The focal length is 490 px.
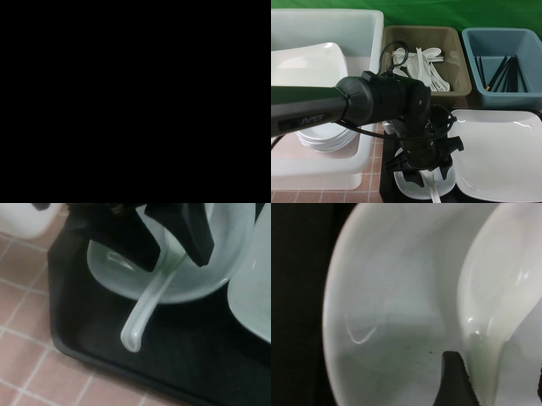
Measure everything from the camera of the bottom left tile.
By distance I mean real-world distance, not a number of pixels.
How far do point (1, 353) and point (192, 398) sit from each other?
17.4 centimetres

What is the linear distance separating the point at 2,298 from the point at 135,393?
16.1cm

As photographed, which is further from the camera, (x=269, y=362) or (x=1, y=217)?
(x=1, y=217)

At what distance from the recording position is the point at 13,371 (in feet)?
1.38

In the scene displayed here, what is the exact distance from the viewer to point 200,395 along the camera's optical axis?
0.35m

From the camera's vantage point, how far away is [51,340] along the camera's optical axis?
0.42 m

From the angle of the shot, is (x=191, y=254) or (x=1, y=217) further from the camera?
(x=1, y=217)

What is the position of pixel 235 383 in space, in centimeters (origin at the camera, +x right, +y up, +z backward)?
(7.1, -5.6, -34.6)

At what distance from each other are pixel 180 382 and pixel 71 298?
0.12m

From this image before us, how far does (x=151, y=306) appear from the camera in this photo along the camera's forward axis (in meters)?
0.36

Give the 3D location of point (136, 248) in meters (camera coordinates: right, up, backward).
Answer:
(0.001, 0.039, -0.356)

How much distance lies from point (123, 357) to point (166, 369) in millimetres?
37

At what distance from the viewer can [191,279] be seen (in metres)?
0.38

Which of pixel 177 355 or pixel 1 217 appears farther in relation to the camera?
pixel 1 217

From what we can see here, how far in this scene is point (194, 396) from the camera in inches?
13.74

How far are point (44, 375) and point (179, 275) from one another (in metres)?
0.14

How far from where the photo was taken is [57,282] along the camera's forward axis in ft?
1.38

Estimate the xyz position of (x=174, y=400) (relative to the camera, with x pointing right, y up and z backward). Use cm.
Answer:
(2.8, -7.1, -35.9)

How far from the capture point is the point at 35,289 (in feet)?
1.49

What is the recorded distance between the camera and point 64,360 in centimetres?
40.8
